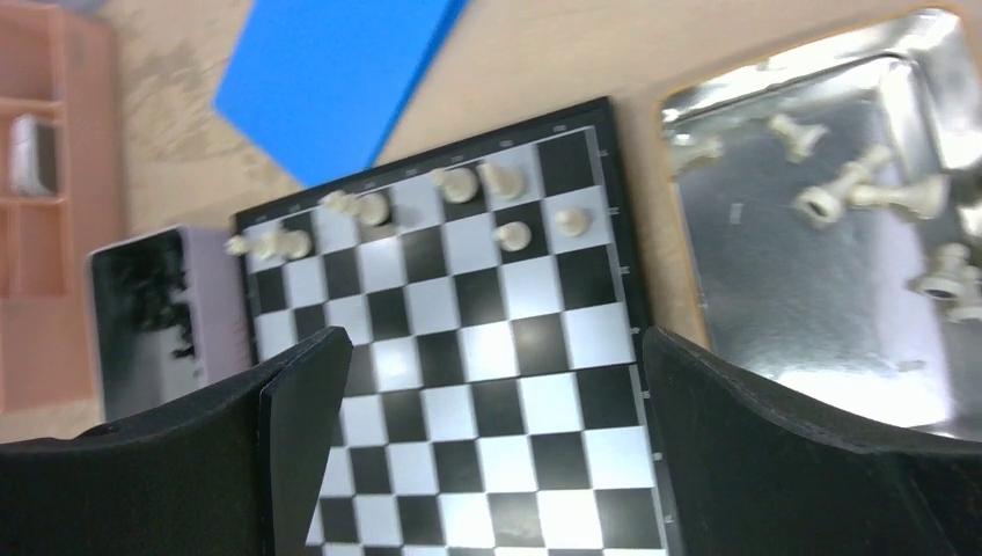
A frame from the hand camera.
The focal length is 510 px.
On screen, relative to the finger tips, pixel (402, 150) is higher.
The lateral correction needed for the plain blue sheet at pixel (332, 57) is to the left.
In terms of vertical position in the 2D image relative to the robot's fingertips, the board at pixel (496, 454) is further down.
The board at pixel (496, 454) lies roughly 16.0 centimeters from the fingertips.
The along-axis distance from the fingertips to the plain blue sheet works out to 25.6 centimeters.
